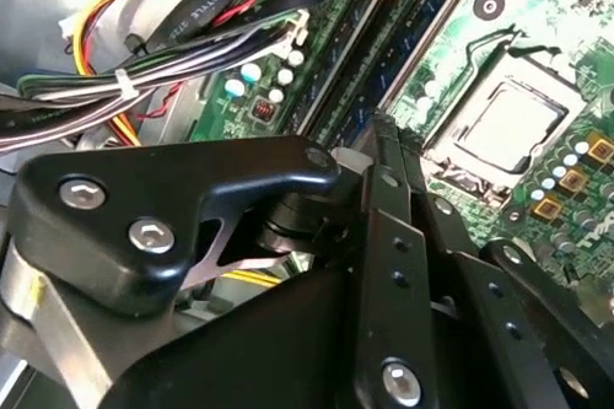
> Camera-to-square processor socket range, in mm? Roughly is fine. Digits only.
204
> Do you know how wide the square processor socket is, in mm? Roughly is fine. Digits only.
54
